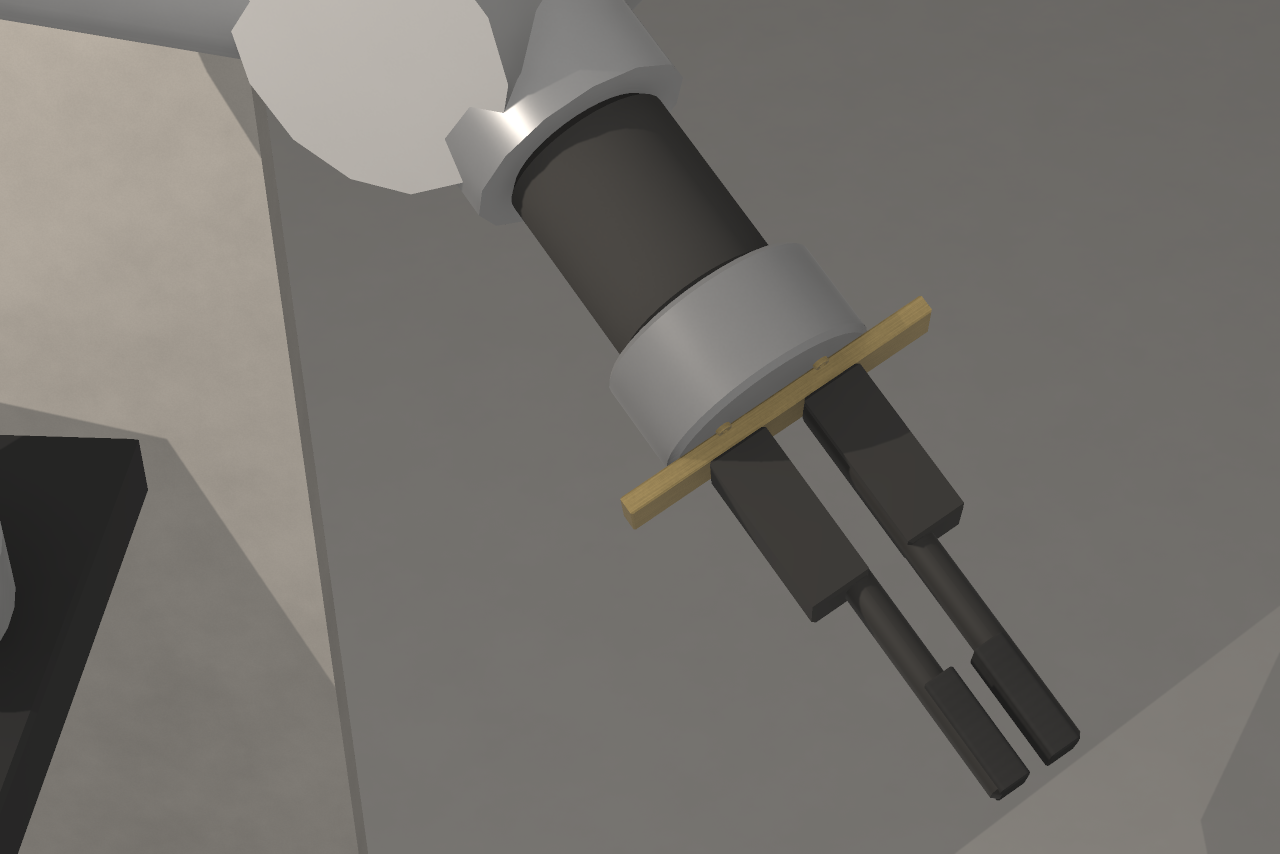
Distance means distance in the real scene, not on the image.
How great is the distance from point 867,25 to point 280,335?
1.78 m

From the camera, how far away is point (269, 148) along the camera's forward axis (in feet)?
4.15

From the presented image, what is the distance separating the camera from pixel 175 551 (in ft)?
4.61

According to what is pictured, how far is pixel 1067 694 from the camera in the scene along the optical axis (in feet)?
7.12

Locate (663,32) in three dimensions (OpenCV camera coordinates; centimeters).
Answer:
(2.6, -43.0, 299.5)

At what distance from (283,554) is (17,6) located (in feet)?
1.97

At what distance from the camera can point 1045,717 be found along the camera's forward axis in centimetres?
75.9

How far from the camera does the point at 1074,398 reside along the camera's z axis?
246.5 centimetres

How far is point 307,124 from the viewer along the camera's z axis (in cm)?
83.1

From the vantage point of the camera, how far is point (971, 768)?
30.13 inches

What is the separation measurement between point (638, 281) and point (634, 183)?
0.03 metres

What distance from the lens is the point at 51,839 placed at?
1552 millimetres

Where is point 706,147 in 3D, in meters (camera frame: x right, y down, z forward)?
(0.068, -0.286, 2.811)

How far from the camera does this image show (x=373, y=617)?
2.27 metres

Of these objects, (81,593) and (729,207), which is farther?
(81,593)

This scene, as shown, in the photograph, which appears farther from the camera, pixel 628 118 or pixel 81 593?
pixel 81 593

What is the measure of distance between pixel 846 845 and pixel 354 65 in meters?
1.33

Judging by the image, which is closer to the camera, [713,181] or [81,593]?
[713,181]

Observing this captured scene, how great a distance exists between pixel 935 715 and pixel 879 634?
0.03 meters

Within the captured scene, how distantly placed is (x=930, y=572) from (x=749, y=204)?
1970mm

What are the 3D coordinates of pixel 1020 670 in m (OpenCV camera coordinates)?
(0.106, 0.068, 0.763)
